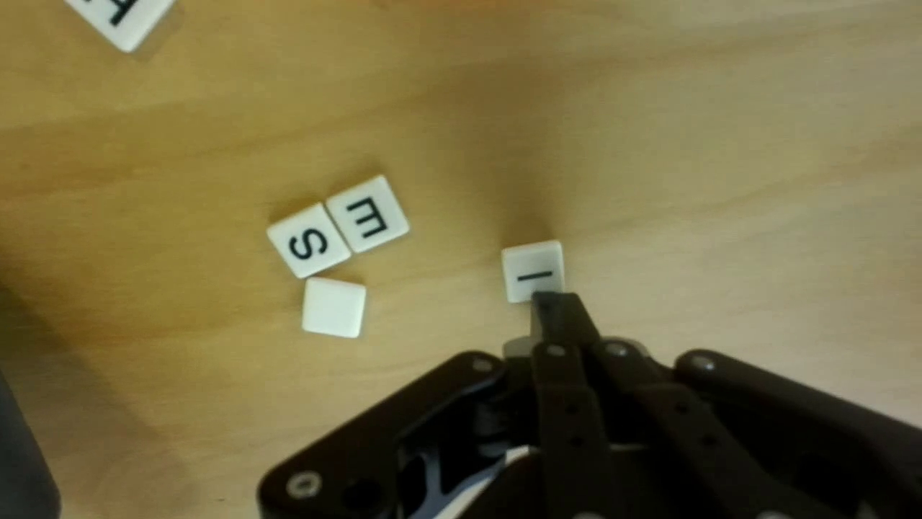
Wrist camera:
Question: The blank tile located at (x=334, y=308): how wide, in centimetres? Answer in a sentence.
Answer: That'd be about 1.9 cm.

